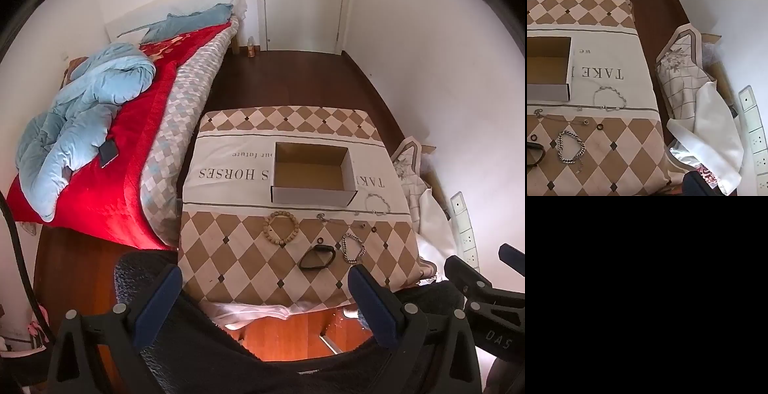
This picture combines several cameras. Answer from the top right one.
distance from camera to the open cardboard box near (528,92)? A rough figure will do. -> 36 cm
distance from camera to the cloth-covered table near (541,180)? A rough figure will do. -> 33 cm
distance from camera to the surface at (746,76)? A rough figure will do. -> 84 cm
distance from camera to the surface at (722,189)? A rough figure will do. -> 72 cm
